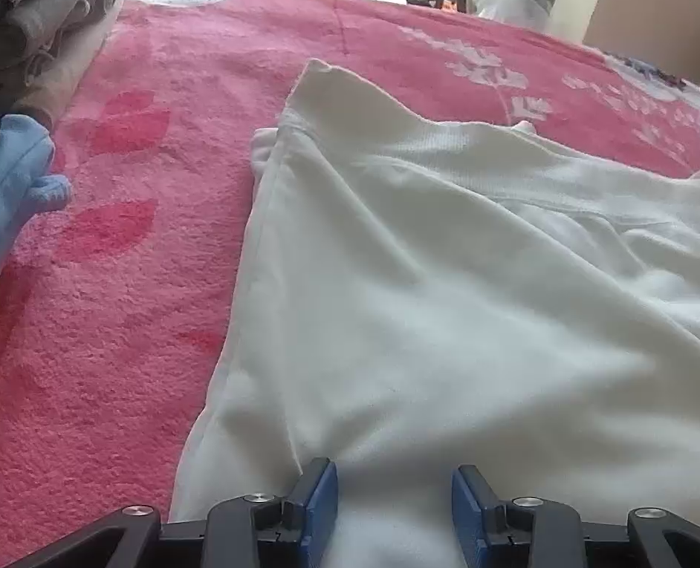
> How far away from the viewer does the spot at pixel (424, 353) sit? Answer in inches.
I'd estimate 7.1in.
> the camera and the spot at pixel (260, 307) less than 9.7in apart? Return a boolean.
true
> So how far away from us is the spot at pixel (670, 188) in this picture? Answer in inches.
The camera is 12.8in from the spot at pixel (670, 188).
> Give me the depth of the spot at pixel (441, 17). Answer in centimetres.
It's roughly 52.4cm from the lens.
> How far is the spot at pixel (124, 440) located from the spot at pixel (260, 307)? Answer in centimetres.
About 6.3cm apart.
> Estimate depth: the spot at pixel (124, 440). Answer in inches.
Depth: 6.3in.
